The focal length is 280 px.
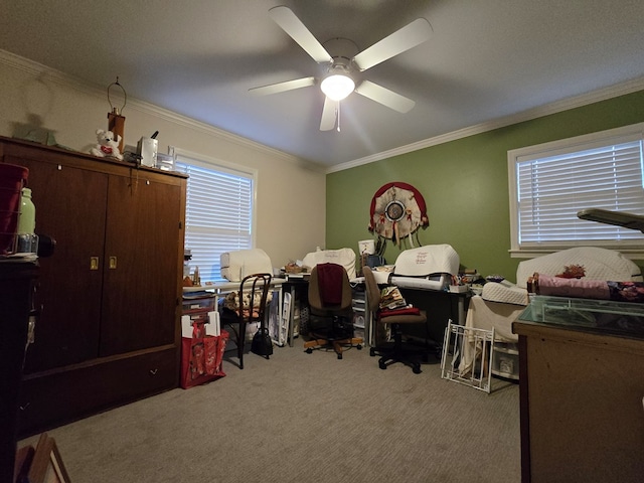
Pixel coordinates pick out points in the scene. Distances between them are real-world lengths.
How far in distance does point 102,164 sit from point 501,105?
3600 mm

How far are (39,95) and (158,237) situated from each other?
1.54 meters

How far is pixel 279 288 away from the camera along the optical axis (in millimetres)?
3539

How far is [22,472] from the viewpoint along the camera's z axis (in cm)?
85

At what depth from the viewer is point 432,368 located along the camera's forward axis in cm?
275

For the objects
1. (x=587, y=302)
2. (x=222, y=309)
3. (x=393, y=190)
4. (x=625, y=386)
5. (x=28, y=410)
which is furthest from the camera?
(x=393, y=190)

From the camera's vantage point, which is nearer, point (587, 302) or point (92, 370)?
point (587, 302)

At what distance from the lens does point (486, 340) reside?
2.46 meters

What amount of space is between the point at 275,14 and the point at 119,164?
1.55 meters

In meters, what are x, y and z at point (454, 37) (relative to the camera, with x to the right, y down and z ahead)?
(0.93, -1.43, 1.99)

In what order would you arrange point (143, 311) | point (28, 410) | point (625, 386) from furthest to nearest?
point (143, 311), point (28, 410), point (625, 386)

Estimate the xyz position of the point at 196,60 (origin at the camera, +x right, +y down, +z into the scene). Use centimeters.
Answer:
(-100, -144, 225)

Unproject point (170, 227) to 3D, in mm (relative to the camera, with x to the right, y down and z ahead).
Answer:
(-1275, -114, 2383)

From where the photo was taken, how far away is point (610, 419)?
0.67 meters

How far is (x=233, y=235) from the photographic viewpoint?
377cm

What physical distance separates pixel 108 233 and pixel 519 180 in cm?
388

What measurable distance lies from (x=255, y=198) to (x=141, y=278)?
6.53 ft

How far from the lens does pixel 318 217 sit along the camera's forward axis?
485 centimetres

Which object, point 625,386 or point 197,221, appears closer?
point 625,386

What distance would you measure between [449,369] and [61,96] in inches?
168

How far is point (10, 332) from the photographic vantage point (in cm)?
63

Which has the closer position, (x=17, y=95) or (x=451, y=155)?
(x=17, y=95)

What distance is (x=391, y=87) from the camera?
8.48 ft
